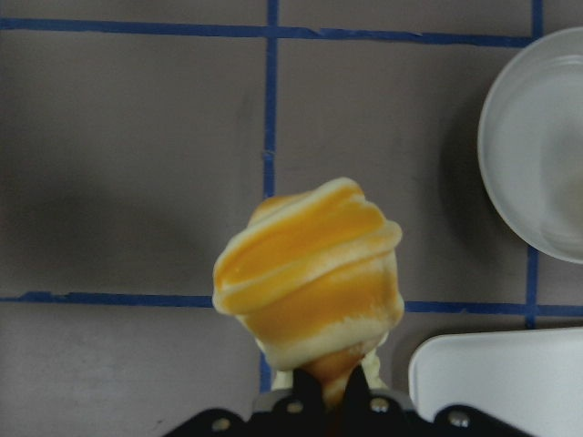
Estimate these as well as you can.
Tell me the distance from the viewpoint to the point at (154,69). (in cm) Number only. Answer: 36.7
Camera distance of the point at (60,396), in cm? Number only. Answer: 37.2
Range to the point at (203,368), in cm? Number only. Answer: 37.5
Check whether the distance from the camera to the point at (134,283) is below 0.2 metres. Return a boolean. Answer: false
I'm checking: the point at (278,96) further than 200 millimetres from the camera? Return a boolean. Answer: true
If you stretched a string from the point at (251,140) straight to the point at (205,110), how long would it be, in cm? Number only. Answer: 4.8
